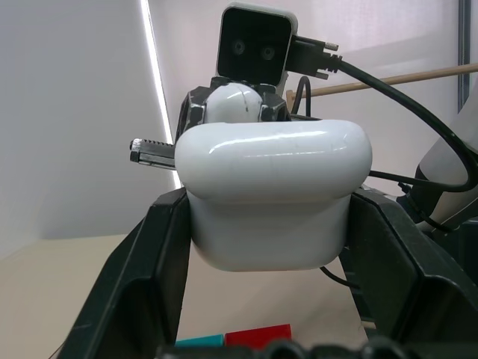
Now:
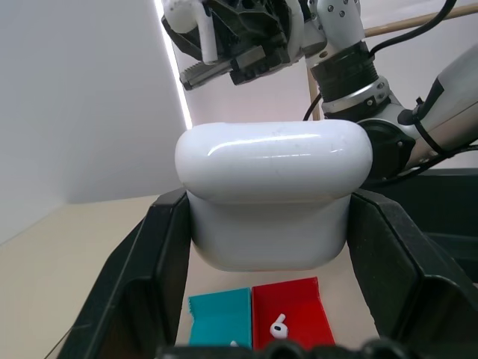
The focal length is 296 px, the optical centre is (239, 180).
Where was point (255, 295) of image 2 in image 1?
[227, 339]
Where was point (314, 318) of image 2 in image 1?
out of view
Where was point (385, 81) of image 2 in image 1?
hidden
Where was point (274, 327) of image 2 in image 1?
out of view
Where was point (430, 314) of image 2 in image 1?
on the gripper
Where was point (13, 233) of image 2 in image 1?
out of view
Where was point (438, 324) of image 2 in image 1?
on the gripper
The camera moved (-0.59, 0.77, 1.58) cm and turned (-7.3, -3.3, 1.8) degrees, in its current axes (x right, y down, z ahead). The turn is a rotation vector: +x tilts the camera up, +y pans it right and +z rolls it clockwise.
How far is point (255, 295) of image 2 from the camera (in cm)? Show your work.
Match in image 1: (227, 339)
Lens distortion: small
Without the rotation = (227, 339) rotated by (7.3, 3.3, -1.8) degrees = (248, 293)
Parallax in x = 248 − 255 = -7 px, too small to triangulate
Depth ≈ 31.4 cm
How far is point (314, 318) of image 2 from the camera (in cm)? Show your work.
Match in image 1: out of view, so can't triangulate
Depth ≈ 29.8 cm
